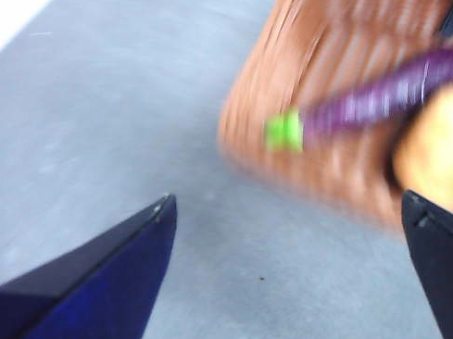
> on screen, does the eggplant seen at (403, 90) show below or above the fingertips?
In the image, the eggplant seen at (403, 90) is above the fingertips.
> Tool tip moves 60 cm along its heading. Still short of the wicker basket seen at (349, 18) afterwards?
No.
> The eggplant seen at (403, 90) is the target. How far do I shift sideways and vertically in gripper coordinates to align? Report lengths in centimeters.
Move the gripper 9.3 cm to the right and 2.6 cm down.
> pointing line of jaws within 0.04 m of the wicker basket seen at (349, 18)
No.
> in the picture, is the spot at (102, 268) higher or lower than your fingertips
In the picture, the spot at (102, 268) appears lower than the fingertips.
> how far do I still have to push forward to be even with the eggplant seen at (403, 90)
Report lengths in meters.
It's 0.218 m.
